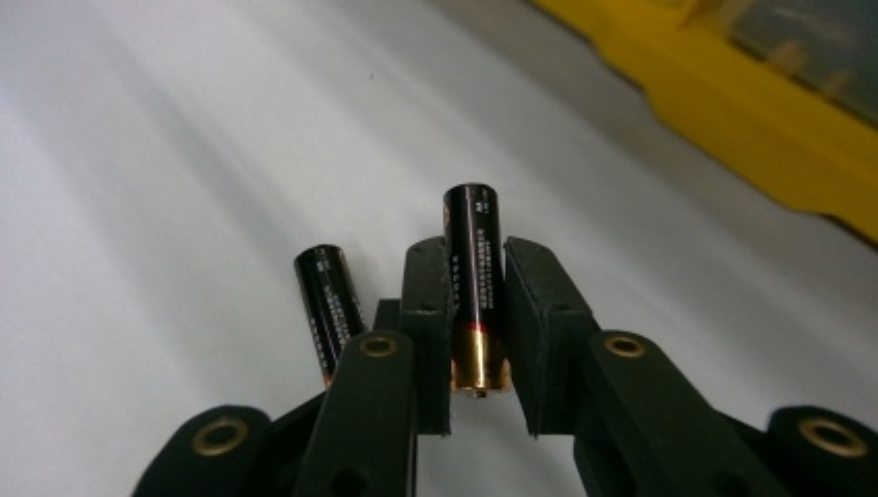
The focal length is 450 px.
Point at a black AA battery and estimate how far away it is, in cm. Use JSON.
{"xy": [330, 299], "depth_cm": 11.5}
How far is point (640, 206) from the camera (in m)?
0.137
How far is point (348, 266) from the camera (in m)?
0.131
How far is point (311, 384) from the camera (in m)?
0.117
